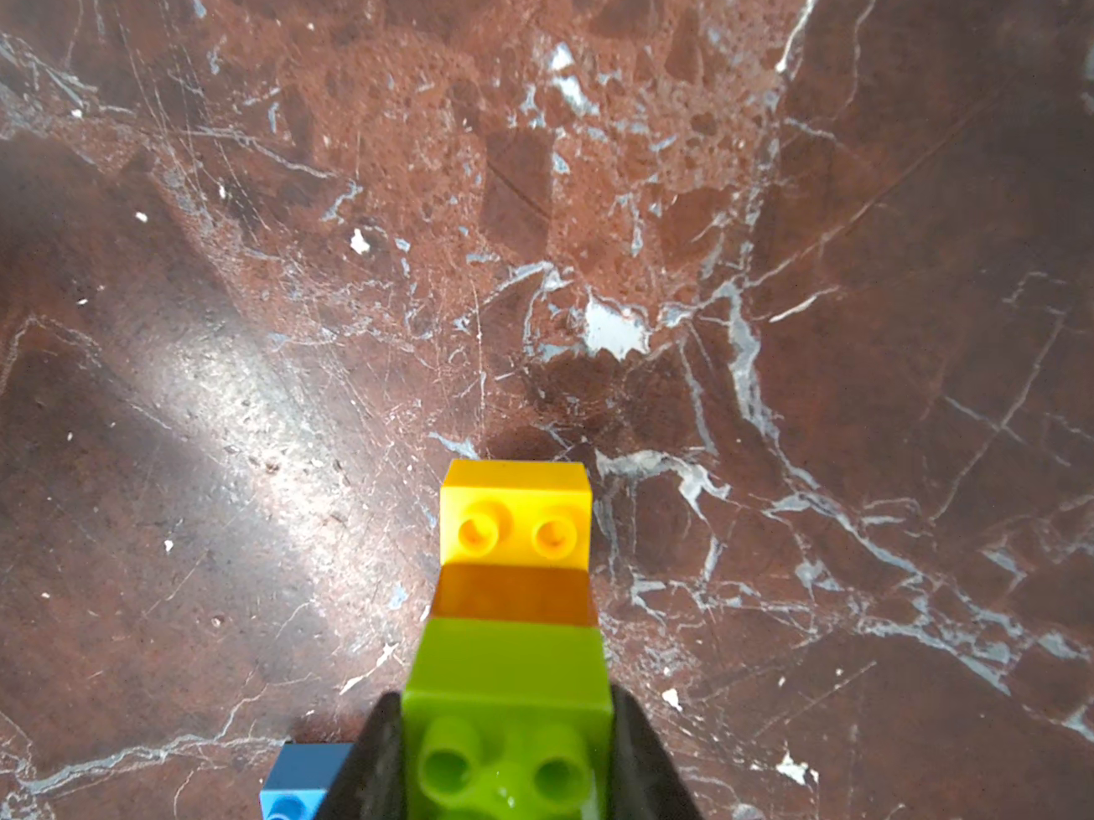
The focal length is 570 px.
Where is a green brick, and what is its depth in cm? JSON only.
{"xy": [505, 694], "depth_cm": 8.6}
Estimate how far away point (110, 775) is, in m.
0.207
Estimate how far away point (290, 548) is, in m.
0.186
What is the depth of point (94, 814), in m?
0.211
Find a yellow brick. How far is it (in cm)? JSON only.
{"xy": [516, 509], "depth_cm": 12.2}
